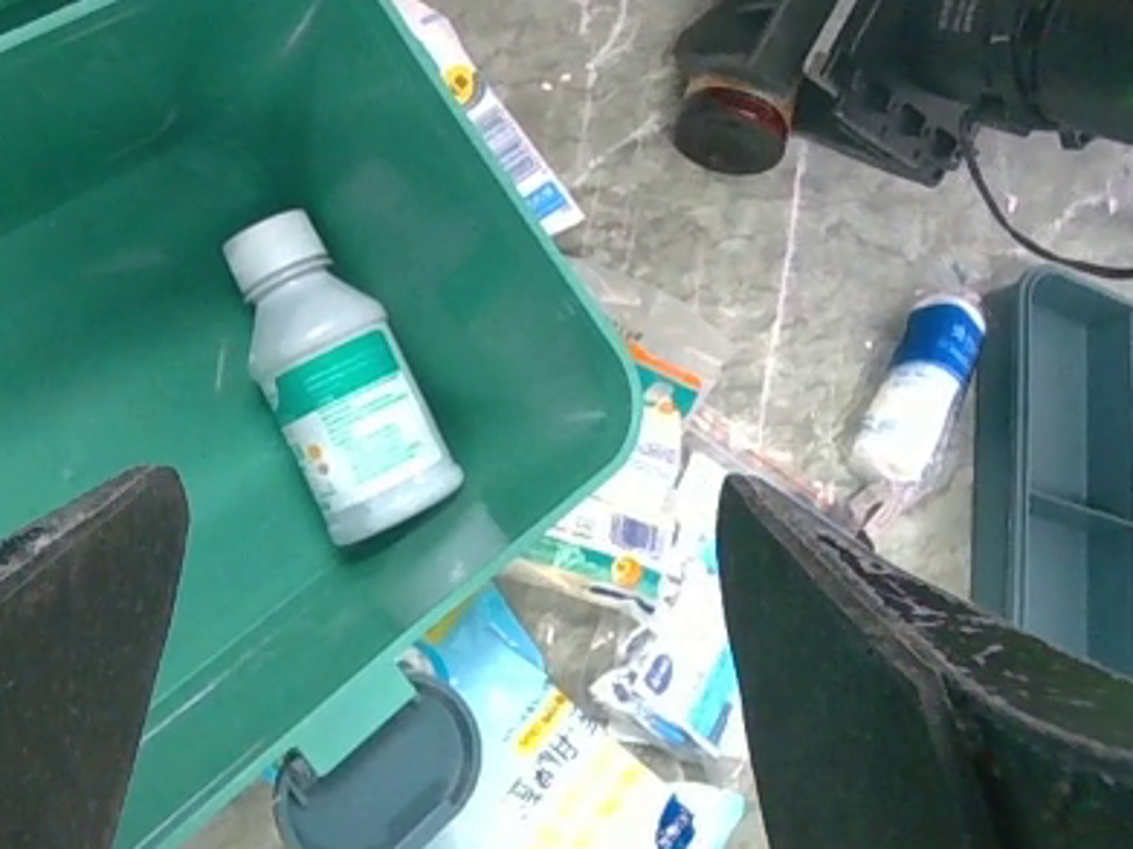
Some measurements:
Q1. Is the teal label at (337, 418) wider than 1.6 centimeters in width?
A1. Yes.

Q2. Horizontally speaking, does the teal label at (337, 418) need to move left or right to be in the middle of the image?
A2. right

